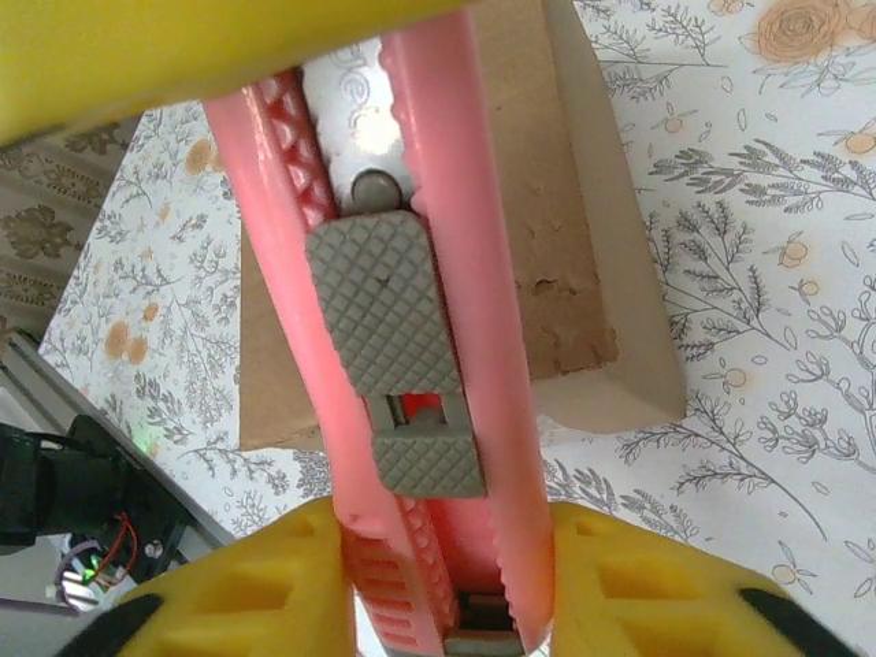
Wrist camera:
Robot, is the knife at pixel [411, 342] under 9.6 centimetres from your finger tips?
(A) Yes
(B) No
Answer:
A
